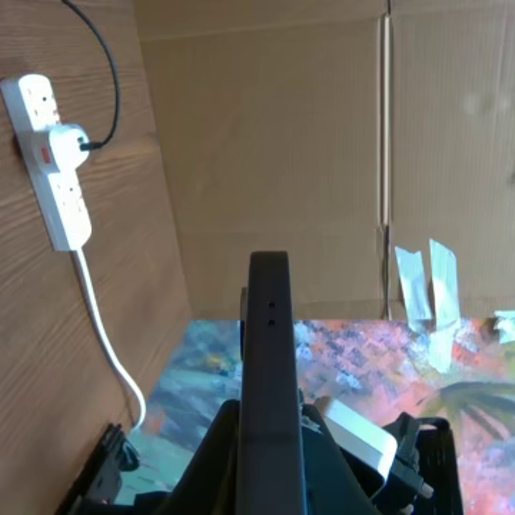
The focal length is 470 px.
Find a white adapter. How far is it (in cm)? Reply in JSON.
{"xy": [50, 142], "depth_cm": 50.5}
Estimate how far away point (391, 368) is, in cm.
109.3
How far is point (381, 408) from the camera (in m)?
1.14
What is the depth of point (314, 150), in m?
0.90
